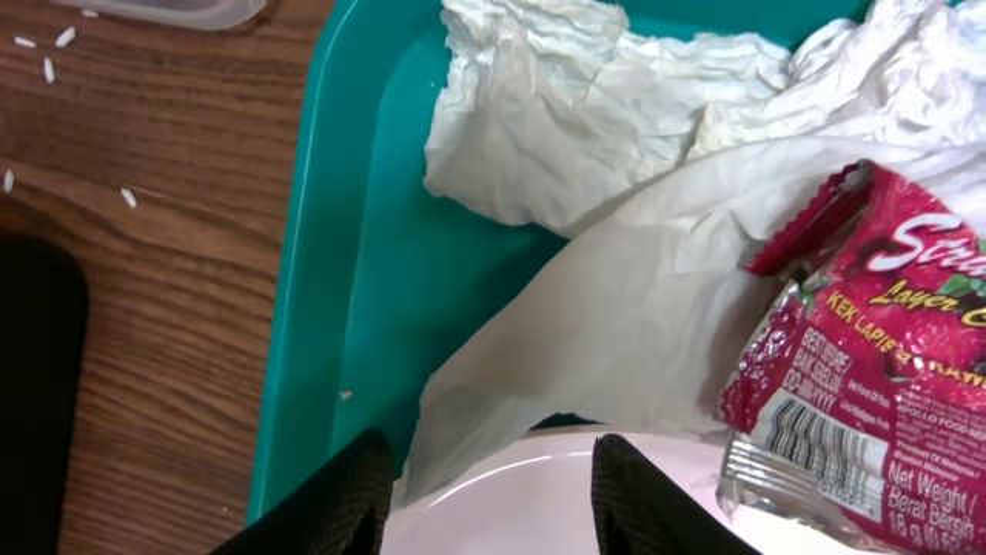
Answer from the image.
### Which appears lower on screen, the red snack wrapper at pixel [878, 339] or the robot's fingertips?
the robot's fingertips

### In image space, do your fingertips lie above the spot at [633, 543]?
yes

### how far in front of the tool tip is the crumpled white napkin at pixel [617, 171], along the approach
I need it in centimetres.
~4 centimetres

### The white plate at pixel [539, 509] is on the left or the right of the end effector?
right

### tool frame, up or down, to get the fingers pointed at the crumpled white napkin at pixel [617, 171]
up

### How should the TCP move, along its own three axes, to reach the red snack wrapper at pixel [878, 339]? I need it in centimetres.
right 8 centimetres / up 2 centimetres / forward 2 centimetres

